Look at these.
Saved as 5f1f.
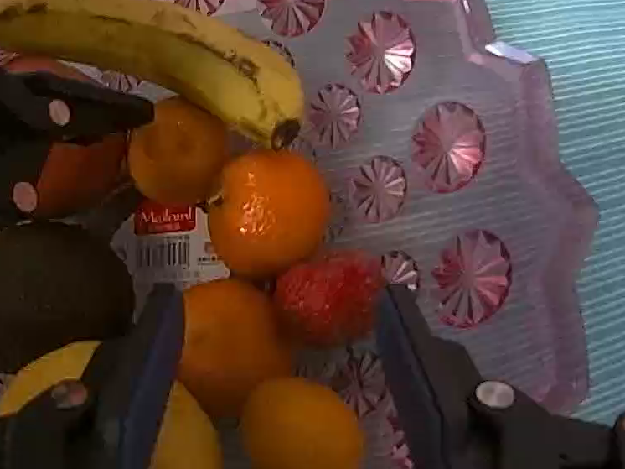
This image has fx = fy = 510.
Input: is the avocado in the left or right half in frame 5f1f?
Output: Left
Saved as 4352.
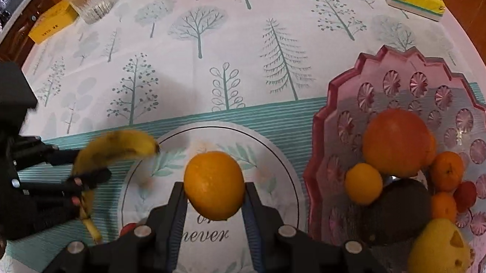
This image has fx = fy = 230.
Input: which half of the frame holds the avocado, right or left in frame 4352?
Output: Right
